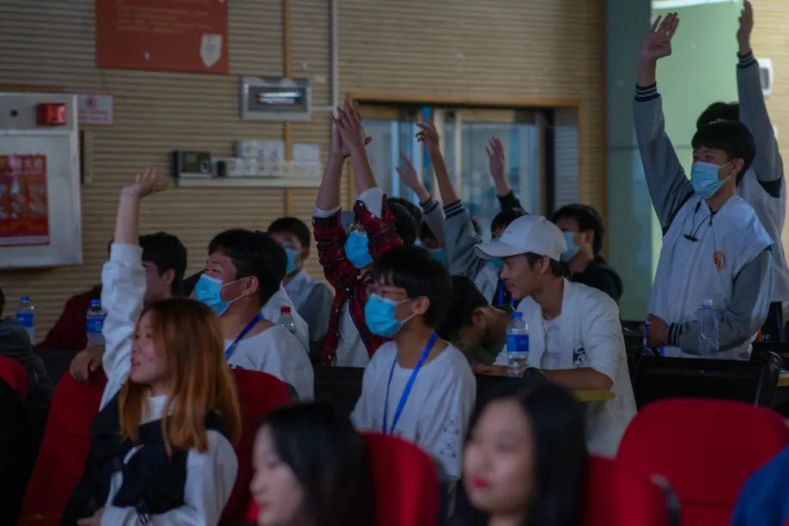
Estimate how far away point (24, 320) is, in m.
7.410
